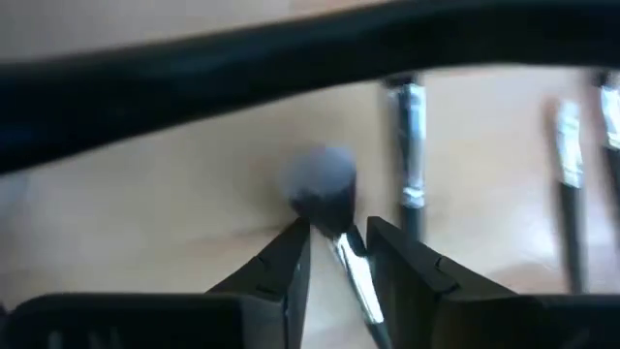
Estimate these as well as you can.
In the left-right direction, how far is the thin silver-and-dark brush near (333,209) from the fingers (centimeters)?
0.2 left
Along the line the hand is pointing, how far ahead of the fingertips does the thin silver-and-dark brush near (333,209) lie (centimeters)? Digits only.
1.3
